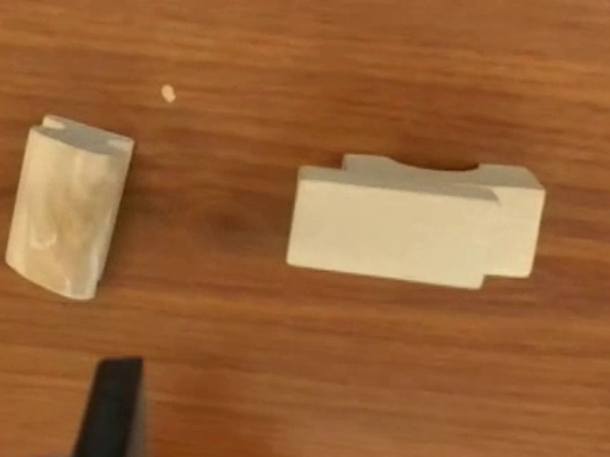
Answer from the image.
### Point (358, 86) and the arch block @ (518, 229): distance (metres)? Answer in a sentence.
It's about 0.071 meters.

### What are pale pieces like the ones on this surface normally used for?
They look like toy building blocks, normally used for stacking and building.

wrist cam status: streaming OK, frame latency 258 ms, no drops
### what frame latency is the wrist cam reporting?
258 ms

### At what distance from the camera does the arch block @ (518, 229) appear (metres)? Tell me briefly.
Maybe 0.311 meters.

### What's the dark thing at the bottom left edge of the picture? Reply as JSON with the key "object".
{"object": "gripper finger"}

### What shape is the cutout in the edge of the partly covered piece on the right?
It's a shallow, rounded curve.

### Estimate how far from the lens point (358, 86) is. Measure in metres. Tell me briefly.
Maybe 0.331 meters.

### Point (0, 357) and the rectangular block @ (392, 227): which of them is farther from the lens? Answer in a sentence.
That's point (0, 357).

